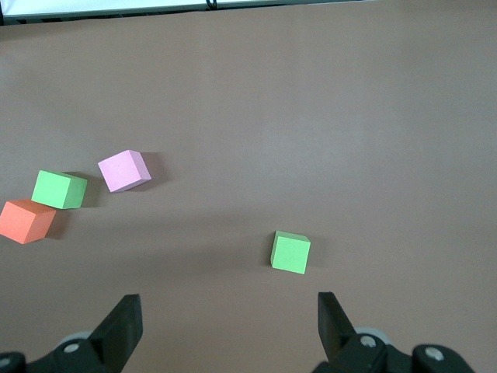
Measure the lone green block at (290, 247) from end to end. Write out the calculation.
Real span ≈ 6.8 cm
Opposite edges: (286, 271), (293, 234)
Span in pixels = √((293 − 286)² + (271 − 234)²) = 38 px
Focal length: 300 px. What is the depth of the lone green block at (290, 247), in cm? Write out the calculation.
Depth = focal length × real span / span in pixels = 300 × 6.8 / 38 = 53.7 cm
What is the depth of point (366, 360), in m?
0.094
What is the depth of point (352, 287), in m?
0.607
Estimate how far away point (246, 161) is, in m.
0.602
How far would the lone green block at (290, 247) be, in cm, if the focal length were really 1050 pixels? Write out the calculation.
Depth = focal length × real span / span in pixels = 1050 × 6.8 / 38 = 187.9 cm
